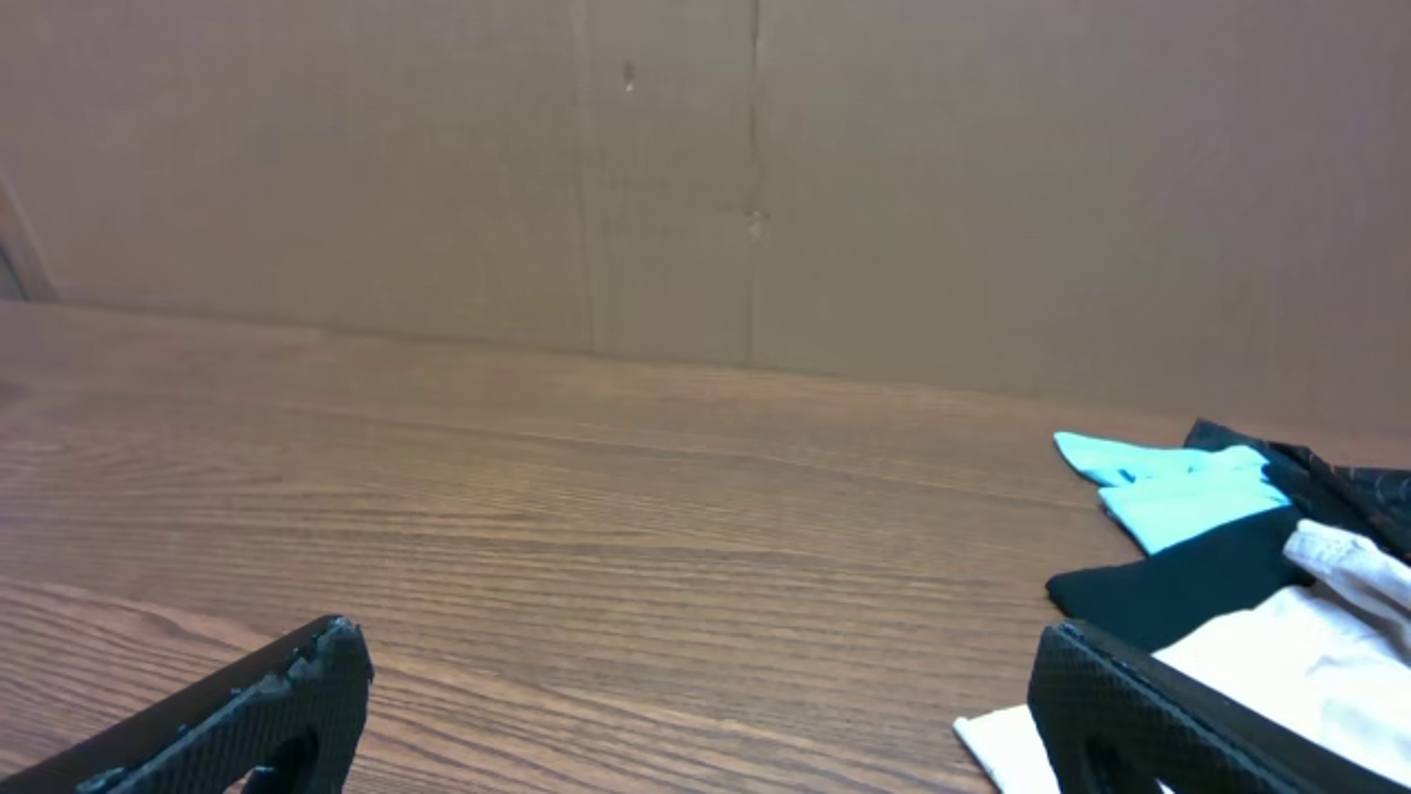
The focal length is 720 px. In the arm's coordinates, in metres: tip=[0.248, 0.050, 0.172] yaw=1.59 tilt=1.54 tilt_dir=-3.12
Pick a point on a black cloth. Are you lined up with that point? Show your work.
Black cloth: pixel (1149, 598)
Where the gripper would land if it went straight down: below the picture
Error right in the picture ≈ 0.226 m
Error up in the picture ≈ 0.208 m
Picture right, in the arm's axes = (cos(yaw), sin(yaw)) = (cos(1.59), sin(1.59)) = (-0.019, 1.000)
Picture up, in the arm's axes = (-sin(yaw), cos(yaw)) = (-1.000, -0.019)
Move = error right × picture right + error up × picture up = 0.226 × (-0.019, 1.000) + 0.208 × (-1.000, -0.019) = (-0.212, 0.222) m
Target = tip + move = (0.248, 0.050) + (-0.212, 0.222) = (0.036, 0.272) m
Length of the move = √((-0.212)² + 0.222²) = 0.307 m
Lined up (within 0.02 m)? 0.307 ≥ 0.02, so no
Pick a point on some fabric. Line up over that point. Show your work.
Fabric: pixel (1301, 658)
Where the gripper would land if it went straight down: below the picture
Error right in the picture ≈ 0.261 m
Error up in the picture ≈ 0.158 m
Picture right, in the arm's axes = (cos(yaw), sin(yaw)) = (cos(1.59), sin(1.59)) = (-0.019, 1.000)
Picture up, in the arm's axes = (-sin(yaw), cos(yaw)) = (-1.000, -0.019)
Move = error right × picture right + error up × picture up = 0.261 × (-0.019, 1.000) + 0.158 × (-1.000, -0.019) = (-0.163, 0.258) m
Target = tip + move = (0.248, 0.050) + (-0.163, 0.258) = (0.085, 0.308) m
Length of the move = √((-0.163)² + 0.258²) = 0.305 m
Lined up before moving (within 0.02 m)? 0.305 ≥ 0.02, so no
